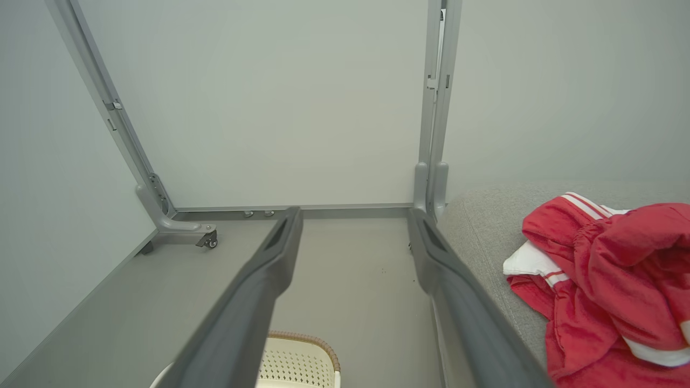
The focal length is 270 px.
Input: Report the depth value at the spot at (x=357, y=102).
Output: roughly 78.2 centimeters
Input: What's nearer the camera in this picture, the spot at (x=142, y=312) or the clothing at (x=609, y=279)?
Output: the clothing at (x=609, y=279)
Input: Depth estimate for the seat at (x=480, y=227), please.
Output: roughly 42.9 centimeters
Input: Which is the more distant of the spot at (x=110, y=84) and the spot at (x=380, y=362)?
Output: the spot at (x=110, y=84)
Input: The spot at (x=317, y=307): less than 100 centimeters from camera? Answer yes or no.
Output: yes
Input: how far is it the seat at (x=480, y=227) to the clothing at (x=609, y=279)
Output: roughly 20.5 centimeters
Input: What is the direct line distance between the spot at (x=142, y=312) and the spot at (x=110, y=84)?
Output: roughly 69.5 centimeters
